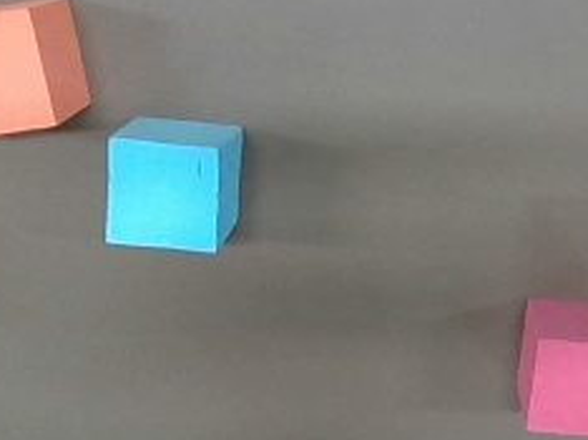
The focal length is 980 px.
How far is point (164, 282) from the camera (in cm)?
60.1
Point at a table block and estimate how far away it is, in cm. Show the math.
Pixel: (174, 169)
Endpoints: (169, 248), (178, 122)
Apparent span = √((178 - 169)² + (248 - 122)²) = 126 px
Physical span ≈ 6.9 cm
Distance from the camera = focal length · physical span / apparent span = 980 · 6.9 / 126 = 53.7 cm
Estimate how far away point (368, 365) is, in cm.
61.7
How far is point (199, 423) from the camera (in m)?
0.63
